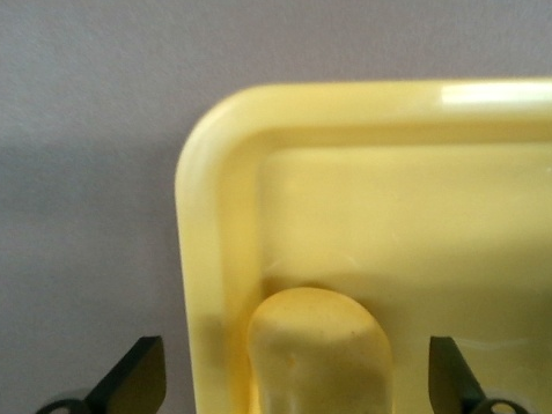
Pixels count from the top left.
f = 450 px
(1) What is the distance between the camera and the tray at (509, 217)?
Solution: Estimated at 7.2 in.
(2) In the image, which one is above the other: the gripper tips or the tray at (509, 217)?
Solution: In the image, the tray at (509, 217) is above the gripper tips.
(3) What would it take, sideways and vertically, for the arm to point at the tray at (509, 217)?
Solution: Shift it 3.4 in right and 2.0 in up.
